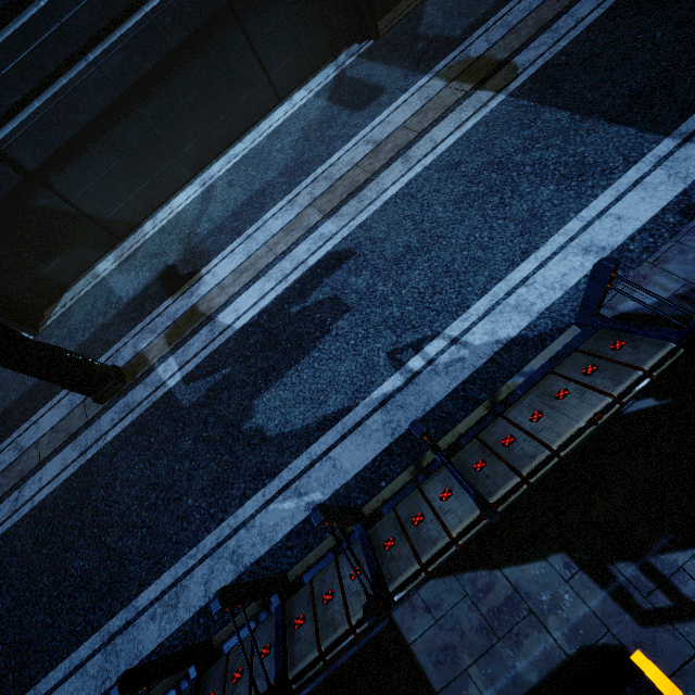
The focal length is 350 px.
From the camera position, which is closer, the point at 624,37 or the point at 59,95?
the point at 624,37

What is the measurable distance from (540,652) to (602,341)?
9.90 feet

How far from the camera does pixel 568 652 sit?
3.07m

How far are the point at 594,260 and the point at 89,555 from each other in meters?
8.57

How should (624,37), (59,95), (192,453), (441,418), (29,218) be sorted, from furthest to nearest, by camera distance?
(29,218)
(59,95)
(624,37)
(192,453)
(441,418)

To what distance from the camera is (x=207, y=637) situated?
4270 millimetres

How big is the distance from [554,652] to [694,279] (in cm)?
417

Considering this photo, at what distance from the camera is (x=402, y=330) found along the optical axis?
5125 millimetres

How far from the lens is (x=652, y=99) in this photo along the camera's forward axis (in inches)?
206

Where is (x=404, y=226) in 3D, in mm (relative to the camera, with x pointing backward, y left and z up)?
(-6008, -986, 2093)

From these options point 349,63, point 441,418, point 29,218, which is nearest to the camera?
point 441,418

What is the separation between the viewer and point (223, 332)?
6574 millimetres

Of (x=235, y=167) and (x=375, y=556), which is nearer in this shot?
(x=375, y=556)

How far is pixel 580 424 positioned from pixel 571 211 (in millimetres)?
3347

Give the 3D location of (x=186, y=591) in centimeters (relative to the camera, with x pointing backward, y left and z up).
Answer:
(-464, 215, -325)

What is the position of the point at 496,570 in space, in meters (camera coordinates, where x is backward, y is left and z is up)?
(-3.50, -1.50, -2.25)

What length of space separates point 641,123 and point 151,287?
31.7 feet

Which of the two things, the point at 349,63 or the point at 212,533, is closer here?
the point at 212,533

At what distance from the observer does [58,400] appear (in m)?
7.65

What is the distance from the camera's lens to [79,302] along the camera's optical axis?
9211 millimetres

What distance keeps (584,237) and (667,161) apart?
1.54m

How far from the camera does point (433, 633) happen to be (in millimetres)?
3473

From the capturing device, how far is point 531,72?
6.49 m
